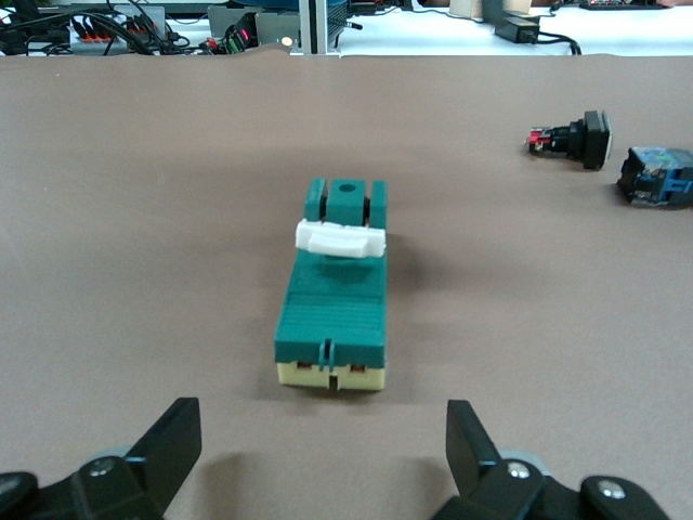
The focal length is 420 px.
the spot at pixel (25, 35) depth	72.2 centimeters.
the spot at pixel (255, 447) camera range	15.5 centimeters.
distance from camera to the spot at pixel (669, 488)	14.3 centimeters.
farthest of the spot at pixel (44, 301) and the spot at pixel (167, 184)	The spot at pixel (167, 184).
